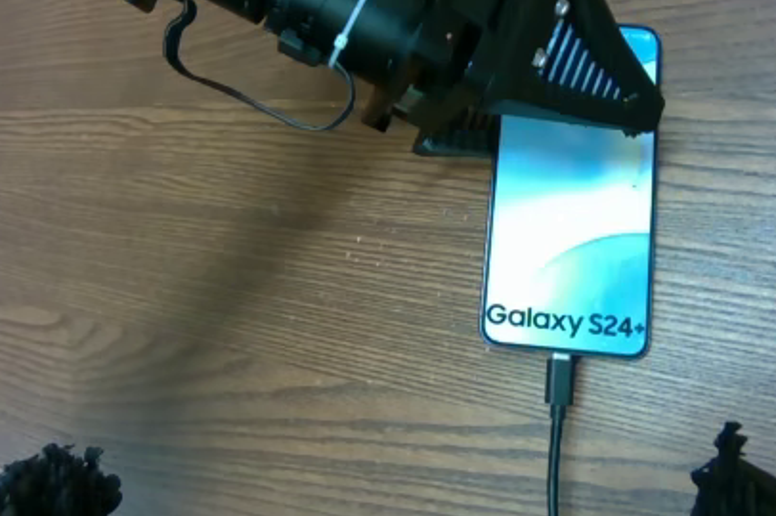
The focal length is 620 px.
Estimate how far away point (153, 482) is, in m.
0.393
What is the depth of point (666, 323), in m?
0.278
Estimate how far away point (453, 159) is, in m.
0.341
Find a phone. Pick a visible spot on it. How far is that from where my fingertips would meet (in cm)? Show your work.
Where the fingertips would meet: at (400, 485), depth: about 9.5 cm
Phone: at (570, 211), depth: about 29.9 cm
Forward = object depth - fingertip depth = 29.9 - 9.5 = 20.4 cm
Right of the fingertips: about 8.2 cm
Down from the fingertips: about -5.7 cm
Total distance = sqrt(forward^2 + right^2 + down^2) = sqrt(20.4^2 + 8.2^2 + (-5.7)^2) = 22.7 cm
